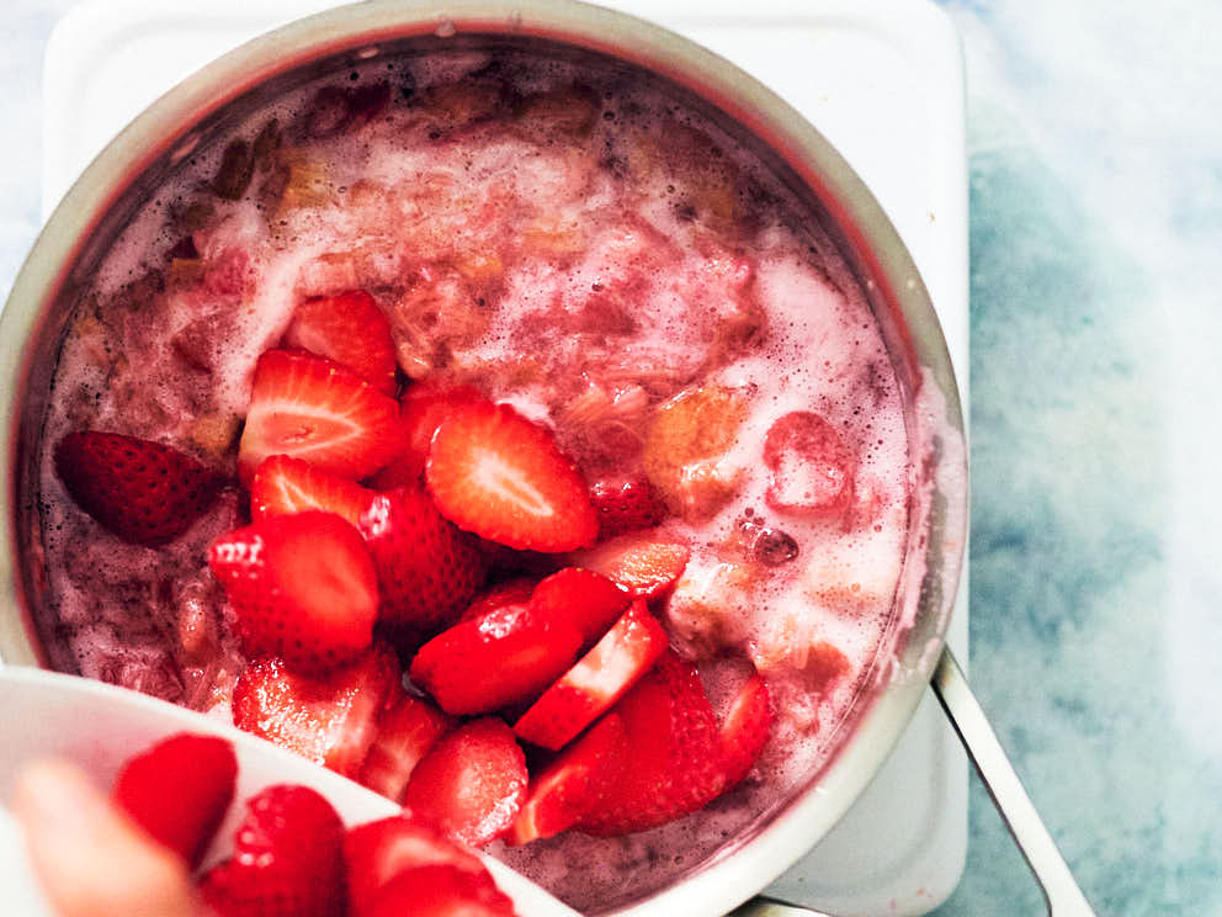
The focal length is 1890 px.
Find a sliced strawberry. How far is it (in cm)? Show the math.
Location: (662, 753)
Endpoints: (633, 831), (691, 666)
Apparent size = √((691 - 633)² + (831 - 666)²) = 175 px
True size ≈ 3.1 cm
Distance from the camera = focal length · true size / apparent size = 1890 · 3.1 / 175 = 33.5 cm
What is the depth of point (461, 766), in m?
0.338
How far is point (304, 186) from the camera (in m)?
0.342
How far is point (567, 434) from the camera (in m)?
0.356
